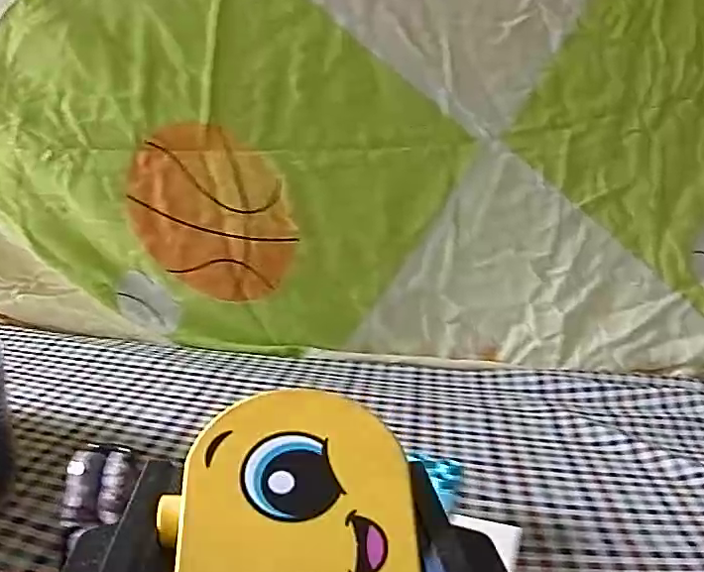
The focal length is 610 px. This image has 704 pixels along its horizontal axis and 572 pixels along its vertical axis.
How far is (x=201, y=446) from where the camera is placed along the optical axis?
0.323ft

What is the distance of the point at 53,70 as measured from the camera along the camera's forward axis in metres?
0.490

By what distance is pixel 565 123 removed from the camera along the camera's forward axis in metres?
0.514

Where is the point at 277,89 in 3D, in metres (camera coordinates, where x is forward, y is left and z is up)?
(0.504, 0.061, 0.170)

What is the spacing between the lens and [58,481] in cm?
30.1

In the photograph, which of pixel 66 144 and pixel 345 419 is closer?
pixel 345 419

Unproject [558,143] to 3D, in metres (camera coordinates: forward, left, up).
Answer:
(0.518, -0.188, 0.129)

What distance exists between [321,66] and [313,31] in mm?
33

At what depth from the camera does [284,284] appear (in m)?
0.547

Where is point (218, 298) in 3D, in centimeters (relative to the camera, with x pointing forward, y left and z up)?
(55.2, 12.2, -1.2)

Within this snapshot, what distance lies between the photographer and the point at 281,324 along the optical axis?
0.560 metres

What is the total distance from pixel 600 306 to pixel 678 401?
0.118 m

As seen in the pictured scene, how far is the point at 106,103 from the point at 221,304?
0.215 metres

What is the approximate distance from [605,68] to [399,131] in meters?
0.206

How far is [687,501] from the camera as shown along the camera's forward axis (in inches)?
13.27

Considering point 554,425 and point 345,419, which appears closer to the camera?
point 345,419

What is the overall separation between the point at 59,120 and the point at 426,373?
1.350ft

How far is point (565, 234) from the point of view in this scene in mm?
534

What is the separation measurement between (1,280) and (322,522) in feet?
1.920

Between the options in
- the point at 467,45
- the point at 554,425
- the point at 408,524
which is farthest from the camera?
the point at 467,45

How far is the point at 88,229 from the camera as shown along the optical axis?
1.748 feet

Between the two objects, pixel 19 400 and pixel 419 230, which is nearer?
pixel 19 400

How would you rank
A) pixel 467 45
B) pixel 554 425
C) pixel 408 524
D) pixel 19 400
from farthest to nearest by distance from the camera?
pixel 467 45, pixel 554 425, pixel 19 400, pixel 408 524
